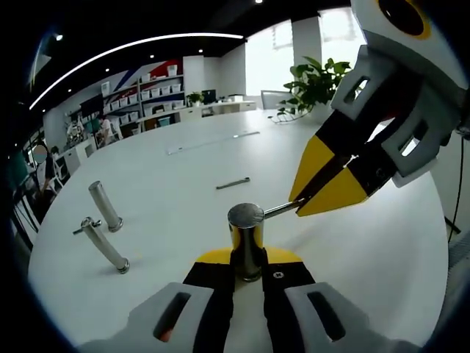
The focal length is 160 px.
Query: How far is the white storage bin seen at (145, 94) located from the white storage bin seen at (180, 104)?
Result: 48.3 in
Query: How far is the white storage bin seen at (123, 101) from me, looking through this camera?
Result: 127.7 in
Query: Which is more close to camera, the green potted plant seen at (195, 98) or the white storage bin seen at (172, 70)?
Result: the green potted plant
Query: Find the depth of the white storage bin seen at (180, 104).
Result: 165.3 in
